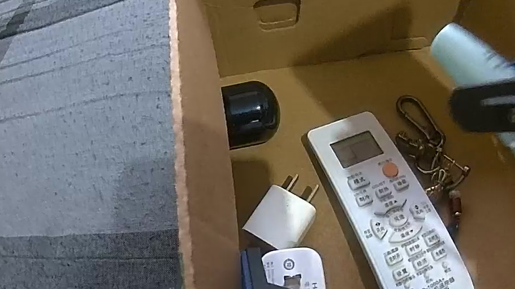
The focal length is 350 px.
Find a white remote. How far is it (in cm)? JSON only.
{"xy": [406, 242], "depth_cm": 15.4}
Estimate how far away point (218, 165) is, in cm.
12.2
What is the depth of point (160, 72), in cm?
26.0
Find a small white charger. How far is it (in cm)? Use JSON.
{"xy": [284, 214], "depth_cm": 17.0}
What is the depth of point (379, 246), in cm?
15.7
